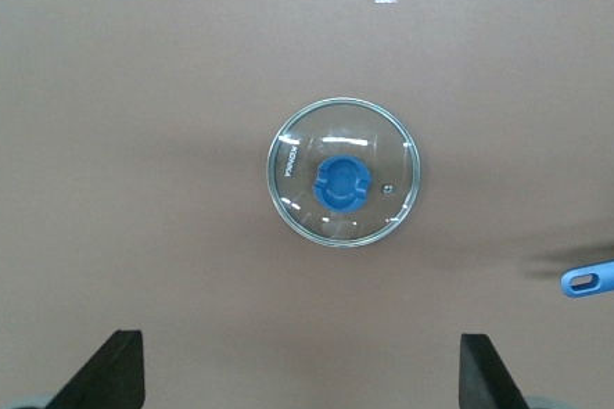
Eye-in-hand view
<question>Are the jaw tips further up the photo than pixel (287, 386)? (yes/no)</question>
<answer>yes</answer>
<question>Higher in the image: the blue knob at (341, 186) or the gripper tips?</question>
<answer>the blue knob at (341, 186)</answer>
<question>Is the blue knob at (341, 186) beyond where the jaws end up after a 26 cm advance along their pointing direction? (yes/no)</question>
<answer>yes</answer>
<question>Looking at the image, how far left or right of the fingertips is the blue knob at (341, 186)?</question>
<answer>1.3 cm to the right</answer>
